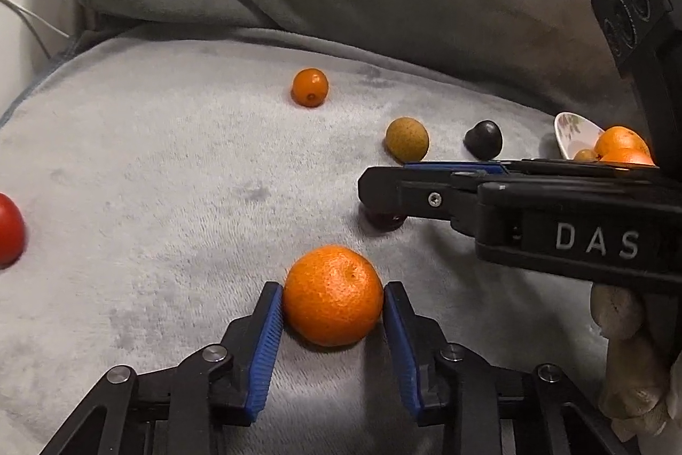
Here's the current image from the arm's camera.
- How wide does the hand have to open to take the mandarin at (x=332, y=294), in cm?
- Around 3.5 centimetres
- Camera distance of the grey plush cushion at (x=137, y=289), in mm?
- Around 110 millimetres
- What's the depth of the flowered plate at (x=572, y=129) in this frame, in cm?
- Around 24.6 centimetres
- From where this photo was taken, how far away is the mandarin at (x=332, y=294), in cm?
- Around 10.4 centimetres
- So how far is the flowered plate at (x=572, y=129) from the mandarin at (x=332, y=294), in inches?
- Around 11.3 inches
